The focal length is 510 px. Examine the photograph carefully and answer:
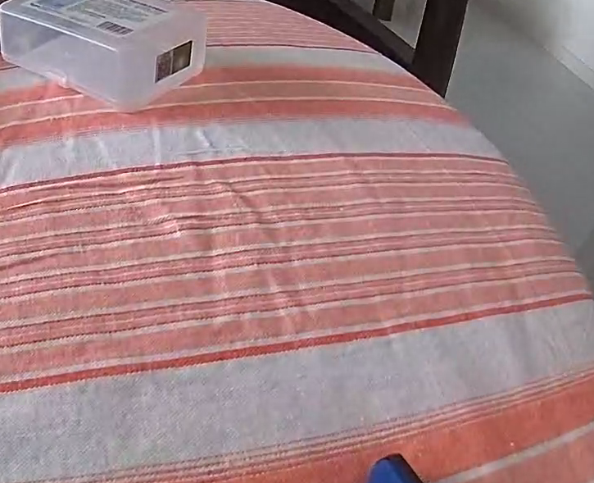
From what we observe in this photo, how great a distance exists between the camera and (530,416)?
13.5 cm

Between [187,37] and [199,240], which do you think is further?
[187,37]

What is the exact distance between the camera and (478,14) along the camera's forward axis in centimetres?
227.0

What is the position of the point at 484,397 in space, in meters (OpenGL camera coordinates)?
(0.057, -0.042, -0.136)

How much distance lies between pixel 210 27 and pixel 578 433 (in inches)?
10.89

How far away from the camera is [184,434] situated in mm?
110

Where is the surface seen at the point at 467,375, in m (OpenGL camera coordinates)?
(0.052, -0.037, -0.140)

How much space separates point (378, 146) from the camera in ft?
0.71

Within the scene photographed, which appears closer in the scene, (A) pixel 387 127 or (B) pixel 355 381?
(B) pixel 355 381

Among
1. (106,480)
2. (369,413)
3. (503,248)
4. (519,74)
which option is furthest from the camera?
(519,74)

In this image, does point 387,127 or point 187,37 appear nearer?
point 187,37

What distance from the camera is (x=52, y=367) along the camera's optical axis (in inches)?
4.47

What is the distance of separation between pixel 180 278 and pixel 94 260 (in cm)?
2.7

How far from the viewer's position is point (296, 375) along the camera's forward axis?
12.8cm

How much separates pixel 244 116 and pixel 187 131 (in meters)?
0.03

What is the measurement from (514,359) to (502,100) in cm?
157.8

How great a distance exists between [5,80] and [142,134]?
9.3 centimetres

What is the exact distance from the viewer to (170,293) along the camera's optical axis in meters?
0.14

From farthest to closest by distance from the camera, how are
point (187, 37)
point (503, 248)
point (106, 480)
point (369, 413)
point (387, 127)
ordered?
point (387, 127) → point (187, 37) → point (503, 248) → point (369, 413) → point (106, 480)

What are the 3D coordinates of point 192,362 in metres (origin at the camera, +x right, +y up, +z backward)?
(-0.026, -0.031, -0.124)

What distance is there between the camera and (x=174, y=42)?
20.3cm

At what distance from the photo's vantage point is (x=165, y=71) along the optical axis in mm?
207

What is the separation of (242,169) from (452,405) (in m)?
0.11
